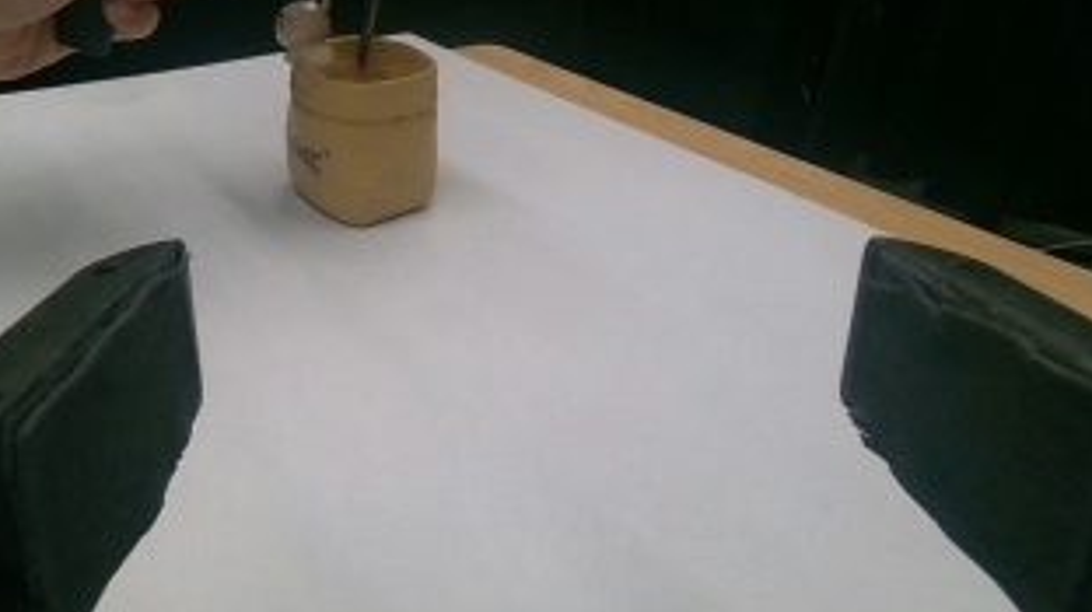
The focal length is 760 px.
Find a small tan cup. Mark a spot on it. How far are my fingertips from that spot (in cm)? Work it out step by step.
Where the fingertips would meet: at (510, 268), depth ≈ 11.2 cm
Small tan cup: at (362, 117), depth ≈ 35.9 cm
Ahead = object depth − fingertip depth = 35.9 − 11.2 = 24.7 cm
Right of the fingertips ≈ -5.0 cm
Down from the fingertips ≈ -5.7 cm
Straight-line distance = √(ahead² + right² + down²) = √(24.7² + (-5.0)² + (-5.7)²) = 25.8 cm
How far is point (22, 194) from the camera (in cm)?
40.0
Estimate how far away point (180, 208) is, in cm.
39.5
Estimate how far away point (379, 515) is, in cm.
23.0
